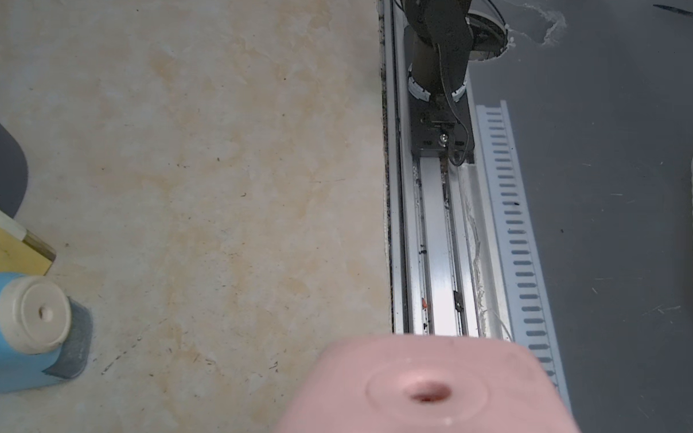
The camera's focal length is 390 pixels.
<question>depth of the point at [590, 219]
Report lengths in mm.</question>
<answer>363 millimetres.</answer>
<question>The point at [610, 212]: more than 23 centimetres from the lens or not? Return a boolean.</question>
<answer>true</answer>
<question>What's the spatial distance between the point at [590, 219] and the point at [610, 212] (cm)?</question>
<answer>Roughly 2.7 centimetres.</answer>
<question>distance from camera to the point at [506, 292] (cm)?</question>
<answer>32.8 centimetres from the camera.</answer>
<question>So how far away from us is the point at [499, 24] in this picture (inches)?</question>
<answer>It's roughly 20.7 inches from the lens.</answer>
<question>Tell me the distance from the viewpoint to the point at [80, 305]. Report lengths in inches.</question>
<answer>Somewhere near 13.0 inches.</answer>
